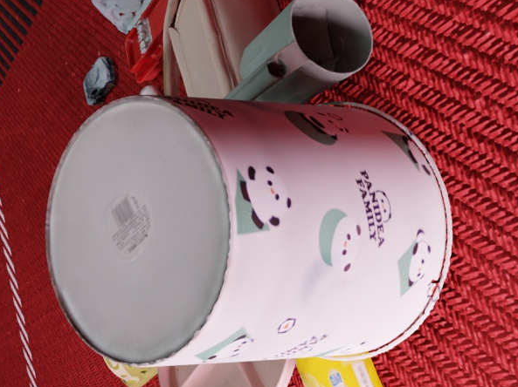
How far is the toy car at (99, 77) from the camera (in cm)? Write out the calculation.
Opposite edges: (113, 62), (86, 100)
True span ≈ 7.4 cm
Span in pixels = sqrt((113 - 86)^2 + (100 - 62)^2) = 47 px
Focal length ≈ 800 px
Depth = focal length * true span / span in pixels = 800 * 7.4 / 47 = 126.0 cm
